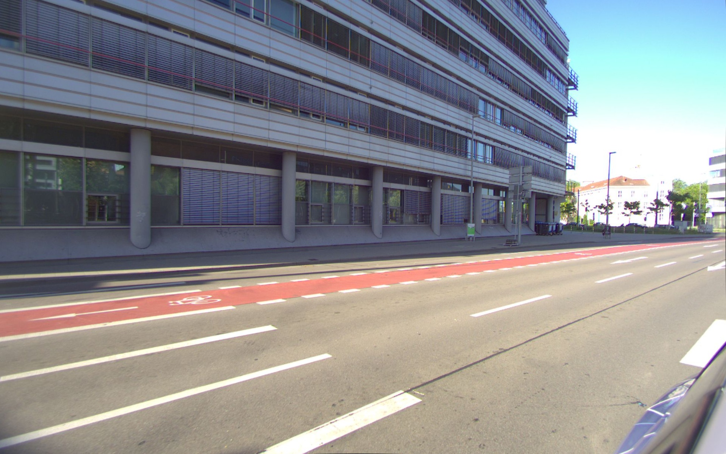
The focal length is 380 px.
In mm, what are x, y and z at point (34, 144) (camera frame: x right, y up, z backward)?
(-9810, 2267, -11373)

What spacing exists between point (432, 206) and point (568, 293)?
17803 millimetres

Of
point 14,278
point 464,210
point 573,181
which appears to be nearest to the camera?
point 14,278

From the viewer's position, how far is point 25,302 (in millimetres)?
7013

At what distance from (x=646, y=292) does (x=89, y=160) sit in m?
16.3

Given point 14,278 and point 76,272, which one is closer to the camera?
point 14,278

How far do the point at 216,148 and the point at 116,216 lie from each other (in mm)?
4417

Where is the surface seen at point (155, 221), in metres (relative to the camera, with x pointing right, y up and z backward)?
(-7.47, 0.04, -13.85)

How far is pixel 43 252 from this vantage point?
36.3 ft

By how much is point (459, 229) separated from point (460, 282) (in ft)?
61.2

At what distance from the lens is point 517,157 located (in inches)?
1310

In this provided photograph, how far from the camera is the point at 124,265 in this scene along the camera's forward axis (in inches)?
446

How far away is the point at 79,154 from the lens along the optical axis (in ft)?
39.8

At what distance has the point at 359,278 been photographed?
33.8 ft

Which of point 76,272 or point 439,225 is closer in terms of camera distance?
point 76,272

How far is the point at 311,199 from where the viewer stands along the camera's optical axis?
747 inches

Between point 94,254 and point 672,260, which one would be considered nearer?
point 94,254

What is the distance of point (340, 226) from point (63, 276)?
480 inches

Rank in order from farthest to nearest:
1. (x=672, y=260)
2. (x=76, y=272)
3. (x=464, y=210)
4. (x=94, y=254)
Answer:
(x=464, y=210) → (x=672, y=260) → (x=94, y=254) → (x=76, y=272)

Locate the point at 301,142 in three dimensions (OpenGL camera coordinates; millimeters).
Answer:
(-2503, 3408, -16541)

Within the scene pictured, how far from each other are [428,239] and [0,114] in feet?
66.9

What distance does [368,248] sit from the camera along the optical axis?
1854 centimetres

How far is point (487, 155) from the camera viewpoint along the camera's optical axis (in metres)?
29.2
